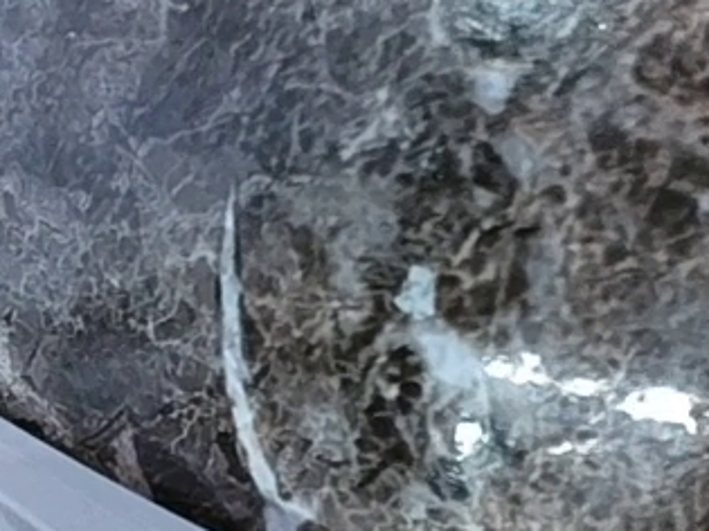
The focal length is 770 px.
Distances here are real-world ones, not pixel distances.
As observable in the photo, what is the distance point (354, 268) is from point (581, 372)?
0.030m

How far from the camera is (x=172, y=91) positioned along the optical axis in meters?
0.106

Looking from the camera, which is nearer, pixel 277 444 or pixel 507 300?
pixel 507 300

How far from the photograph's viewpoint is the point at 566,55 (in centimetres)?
6.9

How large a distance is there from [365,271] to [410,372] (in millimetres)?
13

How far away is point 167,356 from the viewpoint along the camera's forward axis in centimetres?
12.0

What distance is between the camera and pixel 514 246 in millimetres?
76

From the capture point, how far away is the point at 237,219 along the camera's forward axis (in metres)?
0.102

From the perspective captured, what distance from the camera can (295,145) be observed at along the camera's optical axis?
9.3 cm

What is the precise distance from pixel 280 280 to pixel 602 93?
4.9 centimetres

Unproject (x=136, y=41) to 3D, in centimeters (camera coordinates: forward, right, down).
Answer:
(10.9, -3.3, -3.3)

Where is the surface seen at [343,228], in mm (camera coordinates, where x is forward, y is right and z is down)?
(90, -1, -4)

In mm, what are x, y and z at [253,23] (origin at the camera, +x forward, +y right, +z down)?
(93, -13, -30)

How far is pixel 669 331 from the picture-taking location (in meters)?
0.067

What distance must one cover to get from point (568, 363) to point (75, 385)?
10.3cm

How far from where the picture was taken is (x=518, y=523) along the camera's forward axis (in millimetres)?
83

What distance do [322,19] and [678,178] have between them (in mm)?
44

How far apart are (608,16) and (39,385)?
13.6 cm

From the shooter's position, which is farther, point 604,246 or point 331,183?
point 331,183

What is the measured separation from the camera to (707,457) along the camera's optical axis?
67 millimetres

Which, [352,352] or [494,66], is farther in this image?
[352,352]
